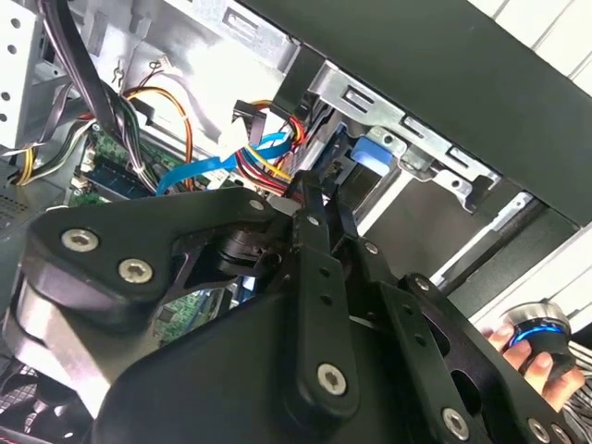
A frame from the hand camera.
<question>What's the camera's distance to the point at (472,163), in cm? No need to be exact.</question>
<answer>The depth is 14 centimetres.</answer>
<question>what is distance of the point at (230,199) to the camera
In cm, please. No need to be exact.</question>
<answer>Roughly 11 centimetres.</answer>
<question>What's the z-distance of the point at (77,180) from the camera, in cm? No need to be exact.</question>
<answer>Around 31 centimetres.</answer>
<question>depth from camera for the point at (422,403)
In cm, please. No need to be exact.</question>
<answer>7 centimetres, roughly.</answer>
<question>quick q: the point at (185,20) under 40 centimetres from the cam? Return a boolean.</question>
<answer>True</answer>
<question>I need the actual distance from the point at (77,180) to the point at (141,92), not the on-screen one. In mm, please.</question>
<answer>I'd say 99 millimetres.</answer>
